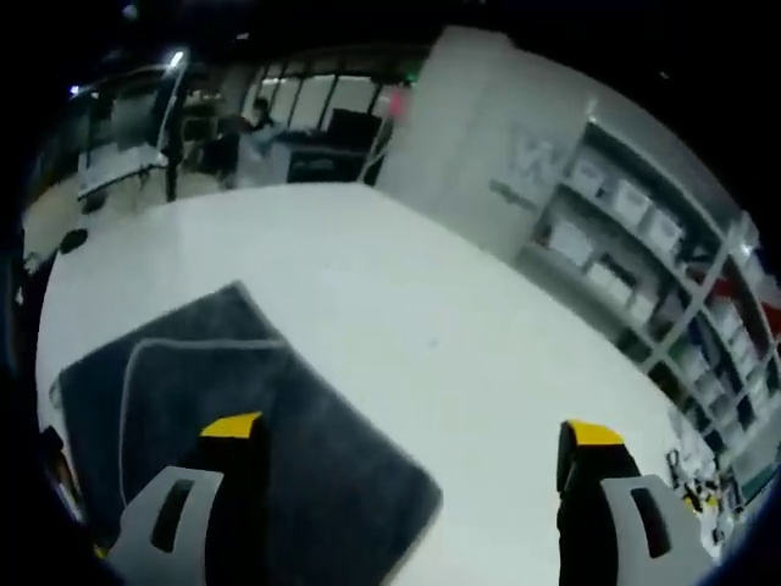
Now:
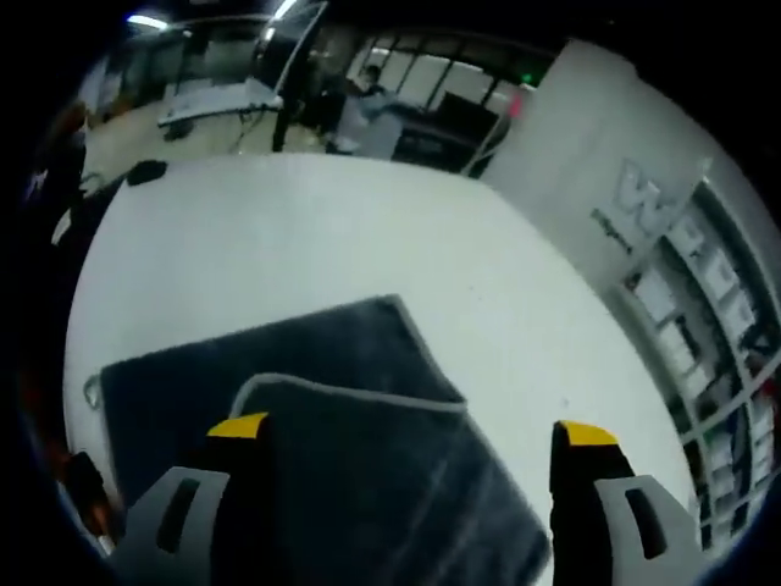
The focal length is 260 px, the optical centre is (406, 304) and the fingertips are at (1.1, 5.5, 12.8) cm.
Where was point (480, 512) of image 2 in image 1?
[310, 439]
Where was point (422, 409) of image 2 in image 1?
[249, 349]
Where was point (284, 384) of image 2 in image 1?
[156, 345]
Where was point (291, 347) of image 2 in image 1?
[167, 325]
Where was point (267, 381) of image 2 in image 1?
[146, 345]
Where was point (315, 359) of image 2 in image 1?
[181, 329]
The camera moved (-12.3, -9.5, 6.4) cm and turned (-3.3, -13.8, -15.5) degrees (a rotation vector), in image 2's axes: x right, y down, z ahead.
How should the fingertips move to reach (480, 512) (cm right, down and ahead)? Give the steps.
Same point in image 1: (310, 439)
Lens distortion: too large to triangulate
Depth by eye ≈ 17.1 cm
Right of the camera ≈ 6.7 cm
Down from the camera ≈ 18.7 cm
From the fingertips = (right, down, depth) − fingertips = (6.7, 18.7, 17.1) − (1.1, 5.5, 12.8) = (5.6, 13.2, 4.3) cm
Between the fingers? no
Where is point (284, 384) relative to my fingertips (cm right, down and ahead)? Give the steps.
Same point in image 1: (156, 345)
Lens distortion: too large to triangulate
Depth by eye ≈ 18.2 cm
Right of the camera ≈ -9.6 cm
Down from the camera ≈ 6.4 cm
From the fingertips = (right, down, depth) − fingertips = (-9.6, 6.4, 18.2) − (1.1, 5.5, 12.8) = (-10.7, 0.9, 5.4) cm
Between the fingers? no
